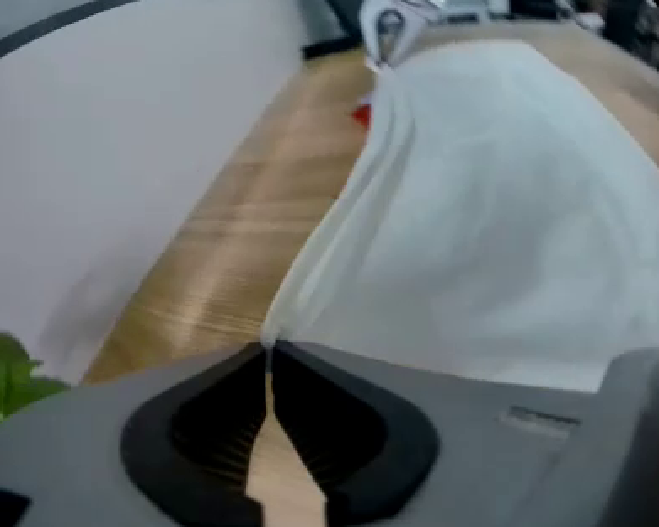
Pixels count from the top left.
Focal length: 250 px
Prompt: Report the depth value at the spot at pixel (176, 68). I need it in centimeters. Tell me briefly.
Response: In this image, the depth of the spot at pixel (176, 68) is roughly 20.2 centimeters.

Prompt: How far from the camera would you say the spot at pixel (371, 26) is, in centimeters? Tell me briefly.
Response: The camera is separated from the spot at pixel (371, 26) by 29.8 centimeters.

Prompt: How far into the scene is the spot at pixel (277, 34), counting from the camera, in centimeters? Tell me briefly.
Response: The estimated depth of the spot at pixel (277, 34) from the camera is 42.0 centimeters.

